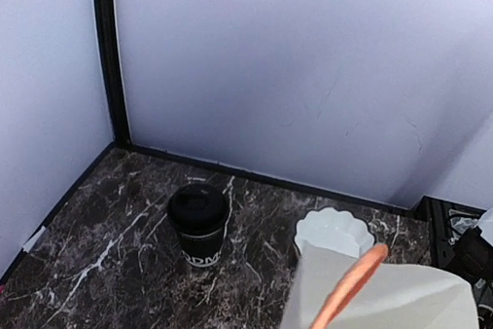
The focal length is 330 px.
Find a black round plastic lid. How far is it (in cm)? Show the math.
Pixel: (195, 203)
Opposite edges: (167, 209), (228, 209)
Size in pixels = 228 − 167 = 61 px
True size ≈ 8.4 cm
Depth = focal length × true size / size in pixels = 330 × 8.4 / 61 = 45.4 cm
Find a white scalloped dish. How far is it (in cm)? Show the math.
Pixel: (334, 233)
Opposite edges: (296, 227), (373, 236)
Size in pixels = √((373 − 296)² + (236 − 227)²) = 78 px
True size ≈ 13.2 cm
Depth = focal length × true size / size in pixels = 330 × 13.2 / 78 = 55.8 cm
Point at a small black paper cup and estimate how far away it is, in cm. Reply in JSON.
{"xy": [199, 238], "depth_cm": 43.9}
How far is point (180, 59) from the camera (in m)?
0.607
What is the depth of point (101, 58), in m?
0.606
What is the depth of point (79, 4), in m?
0.484
